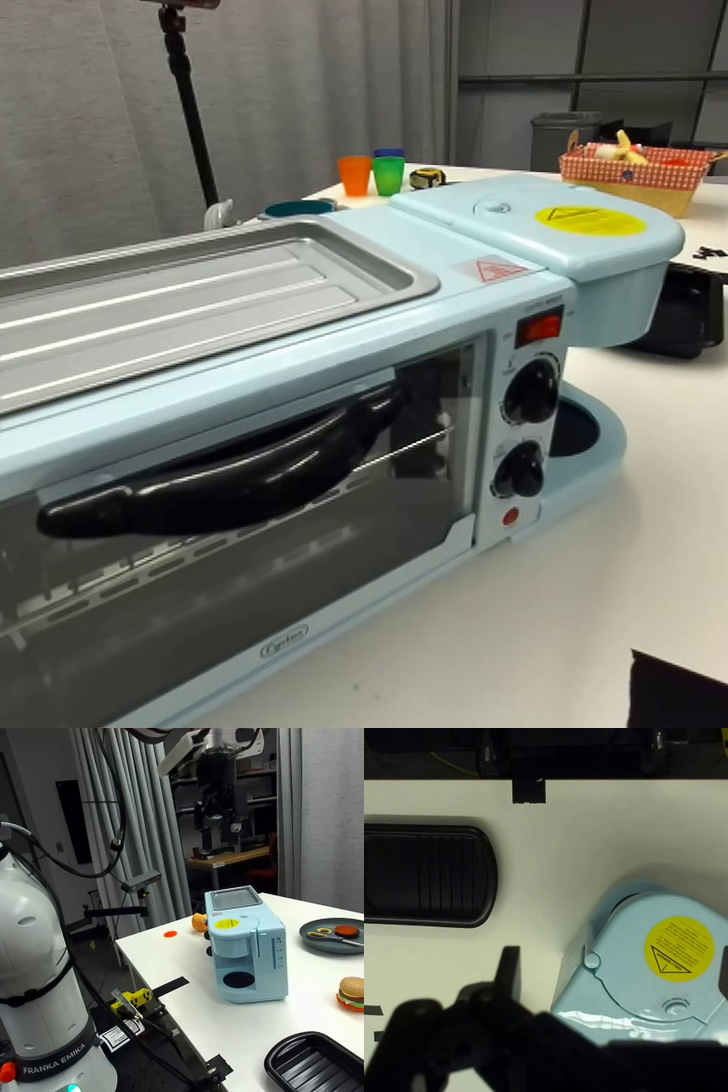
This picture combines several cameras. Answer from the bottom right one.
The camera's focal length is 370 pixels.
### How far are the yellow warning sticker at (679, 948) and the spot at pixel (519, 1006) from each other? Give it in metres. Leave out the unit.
0.286

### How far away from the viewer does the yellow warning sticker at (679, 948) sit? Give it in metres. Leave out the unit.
0.361

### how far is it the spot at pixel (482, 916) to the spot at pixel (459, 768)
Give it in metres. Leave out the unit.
0.268

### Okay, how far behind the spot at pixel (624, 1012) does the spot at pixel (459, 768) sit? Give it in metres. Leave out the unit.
0.265

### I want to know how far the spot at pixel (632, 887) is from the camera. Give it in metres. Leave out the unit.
0.544

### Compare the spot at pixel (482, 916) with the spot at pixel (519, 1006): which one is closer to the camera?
spot at pixel (519, 1006)

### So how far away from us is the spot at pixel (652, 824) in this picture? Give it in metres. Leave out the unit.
0.543

